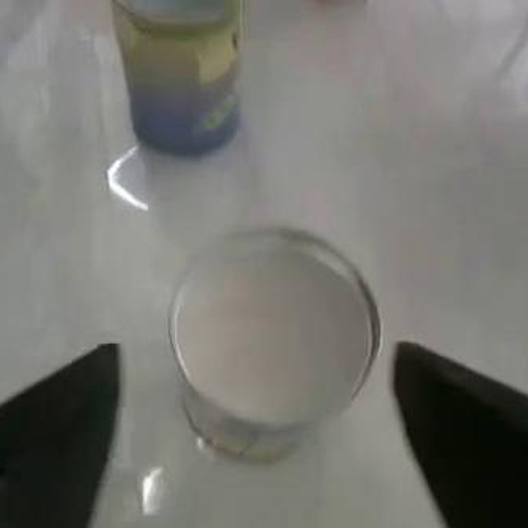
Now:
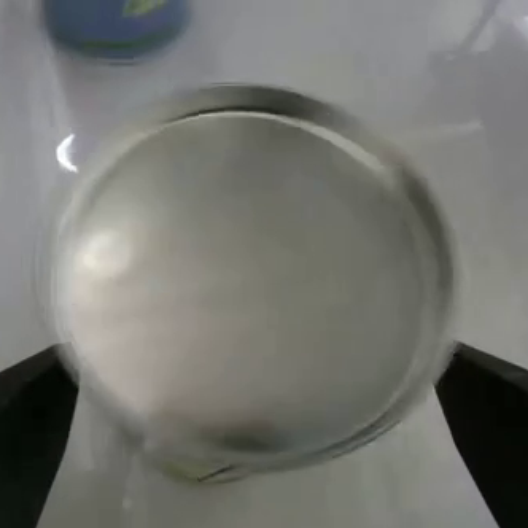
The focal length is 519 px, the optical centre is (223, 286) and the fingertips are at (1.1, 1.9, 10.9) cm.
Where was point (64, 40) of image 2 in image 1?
[150, 143]
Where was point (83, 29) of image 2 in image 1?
[166, 139]
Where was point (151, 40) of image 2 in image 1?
[214, 144]
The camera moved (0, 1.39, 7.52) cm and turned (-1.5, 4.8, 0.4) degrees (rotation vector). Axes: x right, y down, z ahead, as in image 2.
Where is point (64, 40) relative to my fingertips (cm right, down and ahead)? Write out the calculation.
Match in image 1: (150, 143)
Lens distortion: small
With the camera's turn undone = (150, 143) rotated by (1.5, -4.8, -0.4) degrees = (103, 127)
Shift in y = 127 - 40 = 87 px
Pixels from centre = 127 - 286 = -159 px
Depth = (focal length * move down - pixels from centre * move ahead) / shift = (519 * 1.39 - (-159) * 7.52) / 87 = (721.41 - (-1195.68)) / 87 = 1917.09 / 87 = 22.0 cm
Right of the camera = (x - centre x) * depth / focal length = (64 - 223) * 22.0 / 519 = -6.7 cm
Down from the camera = (y - centre y) * depth / focal length = (40 - 286) * 22.0 / 519 = -10.4 cm
From the fingertips = (right, down, depth) - fingertips = (-6.7, -10.4, 22.0) - (1.1, 1.9, 10.9) = (-7.8, -12.3, 11.1) cm
Between the fingers? no
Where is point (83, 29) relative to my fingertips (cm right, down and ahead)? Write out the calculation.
Match in image 1: (166, 139)
Lens distortion: small
With the camera's turn undone = (166, 139) rotated by (1.5, -4.8, -0.4) degrees = (120, 123)
Shift in y = 123 - 29 = 94 px
Pixels from centre = 123 - 286 = -163 px
Depth = (focal length * move down - pixels from centre * move ahead) / shift = (519 * 1.39 - (-163) * 7.52) / 94 = (721.41 - (-1225.76)) / 94 = 1947.17 / 94 = 20.7 cm
Right of the camera ~ -5.6 cm
Down from the camera ~ -10.4 cm
From the fingertips = (right, down, depth) - fingertips = (-5.6, -10.4, 20.7) - (1.1, 1.9, 10.9) = (-6.7, -12.3, 9.8) cm
Between the fingers? no
